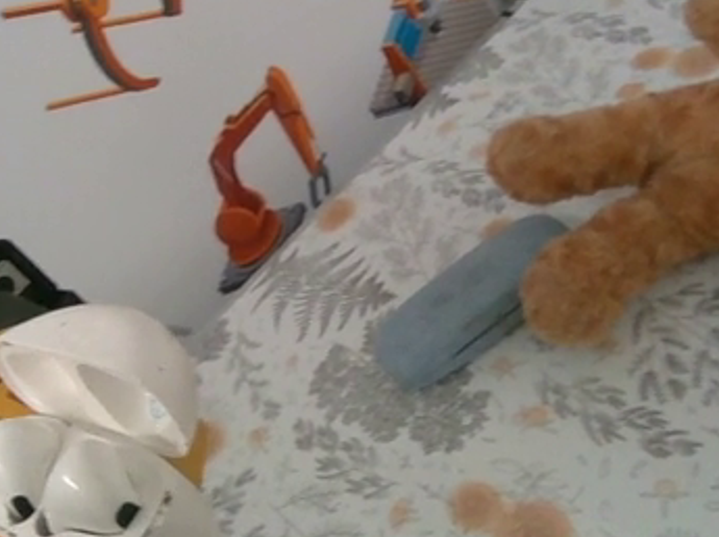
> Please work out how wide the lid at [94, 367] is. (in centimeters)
2.0 cm
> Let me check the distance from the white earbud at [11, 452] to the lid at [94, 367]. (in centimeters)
2.0 cm
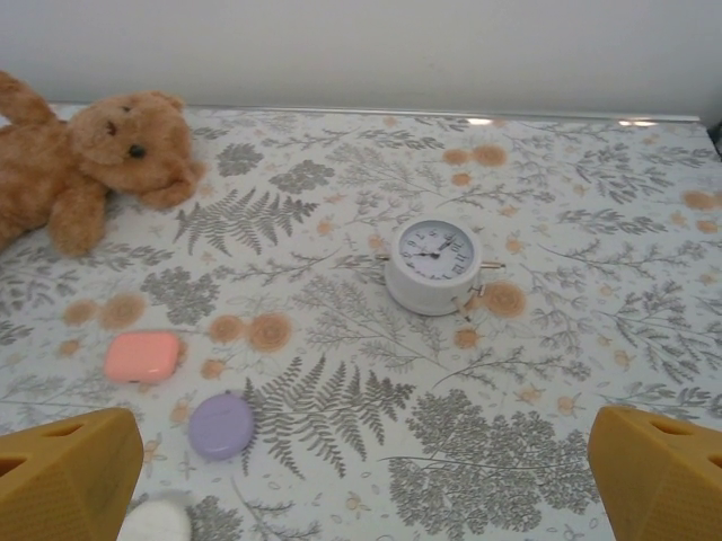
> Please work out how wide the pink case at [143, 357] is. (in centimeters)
5.9 cm
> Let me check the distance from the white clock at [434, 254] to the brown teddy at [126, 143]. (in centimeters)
33.0 cm
